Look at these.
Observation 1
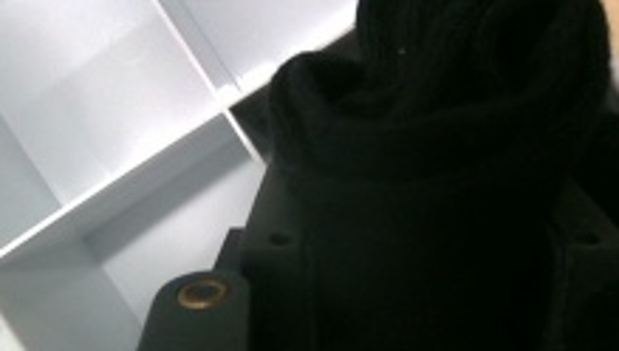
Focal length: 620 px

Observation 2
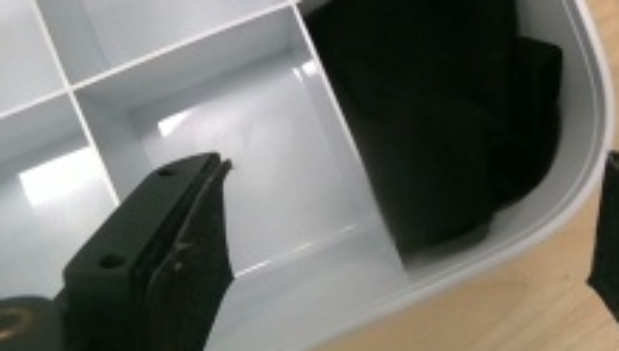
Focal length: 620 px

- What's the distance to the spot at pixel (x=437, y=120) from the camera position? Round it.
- 0.16 m
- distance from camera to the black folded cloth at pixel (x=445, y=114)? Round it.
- 0.16 m
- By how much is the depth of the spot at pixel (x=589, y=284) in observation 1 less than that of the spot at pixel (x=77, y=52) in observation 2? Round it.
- 0.11 m
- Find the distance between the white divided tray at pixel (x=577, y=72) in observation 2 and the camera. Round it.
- 0.15 m
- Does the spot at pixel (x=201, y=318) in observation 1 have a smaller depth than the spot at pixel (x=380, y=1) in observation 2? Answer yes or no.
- yes
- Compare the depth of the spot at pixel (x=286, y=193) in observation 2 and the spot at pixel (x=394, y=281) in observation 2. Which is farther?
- the spot at pixel (x=286, y=193) in observation 2
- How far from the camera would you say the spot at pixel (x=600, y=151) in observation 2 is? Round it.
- 0.14 m
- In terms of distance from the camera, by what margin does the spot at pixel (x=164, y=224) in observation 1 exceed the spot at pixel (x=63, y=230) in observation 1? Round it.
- 0.03 m
